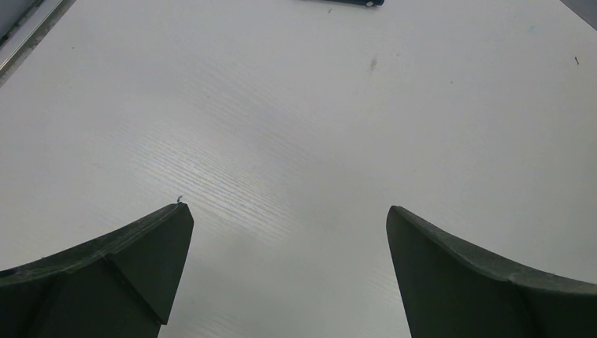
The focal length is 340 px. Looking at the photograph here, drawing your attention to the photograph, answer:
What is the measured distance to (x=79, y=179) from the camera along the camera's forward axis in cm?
27.6

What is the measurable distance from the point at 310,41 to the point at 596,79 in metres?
0.430

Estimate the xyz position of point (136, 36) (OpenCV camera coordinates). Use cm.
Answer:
(-14.7, -12.0, 30.9)

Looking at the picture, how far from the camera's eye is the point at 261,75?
337 millimetres

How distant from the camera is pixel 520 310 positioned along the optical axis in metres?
0.057

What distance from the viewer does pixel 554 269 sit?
1.323ft

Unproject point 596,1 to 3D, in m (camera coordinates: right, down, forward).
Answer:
(0.434, -0.243, 0.496)

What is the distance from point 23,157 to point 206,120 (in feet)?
0.478

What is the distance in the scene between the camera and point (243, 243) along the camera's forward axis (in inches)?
11.99

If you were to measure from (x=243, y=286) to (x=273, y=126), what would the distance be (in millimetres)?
150

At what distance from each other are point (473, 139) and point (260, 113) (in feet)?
0.834

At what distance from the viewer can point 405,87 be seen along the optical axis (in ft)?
1.263

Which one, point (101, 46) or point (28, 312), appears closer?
point (28, 312)

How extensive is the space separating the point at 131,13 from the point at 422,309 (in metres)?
0.337

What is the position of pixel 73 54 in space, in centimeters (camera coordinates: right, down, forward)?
(-19.2, -9.8, 29.1)

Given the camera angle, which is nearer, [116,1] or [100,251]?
[100,251]

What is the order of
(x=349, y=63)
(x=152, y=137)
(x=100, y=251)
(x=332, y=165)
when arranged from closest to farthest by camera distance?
(x=100, y=251) → (x=152, y=137) → (x=332, y=165) → (x=349, y=63)

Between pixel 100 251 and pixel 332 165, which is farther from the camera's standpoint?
pixel 332 165

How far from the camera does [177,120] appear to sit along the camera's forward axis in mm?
307

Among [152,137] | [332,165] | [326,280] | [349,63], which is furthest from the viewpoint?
[349,63]

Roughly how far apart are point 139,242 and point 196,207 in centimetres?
20.1

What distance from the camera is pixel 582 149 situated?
1.482ft

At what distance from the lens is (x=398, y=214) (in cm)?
13.0
